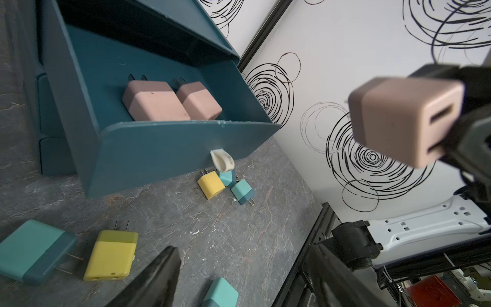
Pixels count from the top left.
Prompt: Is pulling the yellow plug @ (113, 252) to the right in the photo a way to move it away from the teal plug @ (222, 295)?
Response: No

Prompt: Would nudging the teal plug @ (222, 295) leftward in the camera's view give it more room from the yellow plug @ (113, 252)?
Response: No

